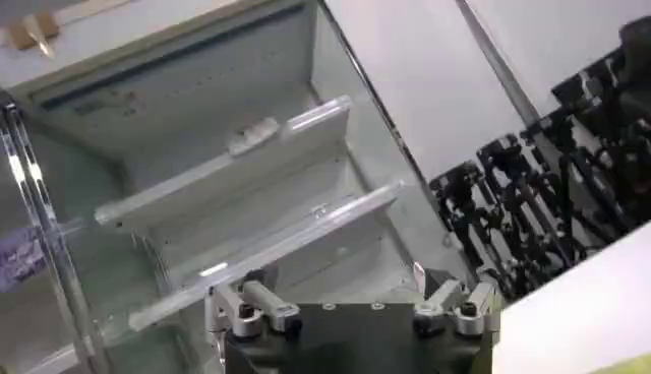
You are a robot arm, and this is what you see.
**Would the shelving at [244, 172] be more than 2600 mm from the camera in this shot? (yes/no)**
No

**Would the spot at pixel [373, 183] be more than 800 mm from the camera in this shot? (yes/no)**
Yes

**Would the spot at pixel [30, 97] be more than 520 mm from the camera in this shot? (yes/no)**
Yes

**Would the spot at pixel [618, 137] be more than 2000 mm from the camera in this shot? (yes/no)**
No

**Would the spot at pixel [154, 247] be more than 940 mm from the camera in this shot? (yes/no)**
Yes

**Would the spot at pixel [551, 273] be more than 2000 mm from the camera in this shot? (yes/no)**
No

